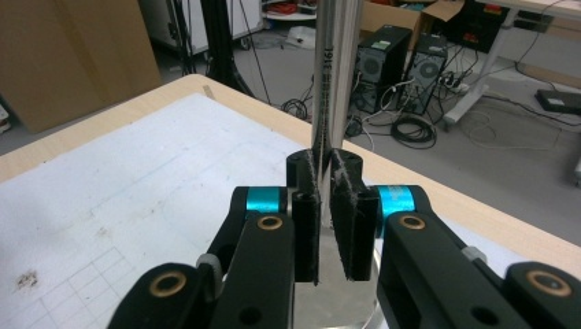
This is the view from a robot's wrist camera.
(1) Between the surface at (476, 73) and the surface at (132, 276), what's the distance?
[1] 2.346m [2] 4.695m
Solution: [1] 2.346m
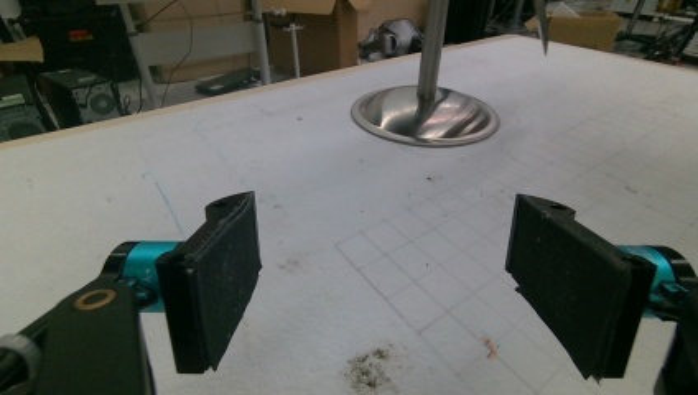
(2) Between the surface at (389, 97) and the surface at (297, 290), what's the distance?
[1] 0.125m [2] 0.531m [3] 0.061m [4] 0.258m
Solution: [4] 0.258m
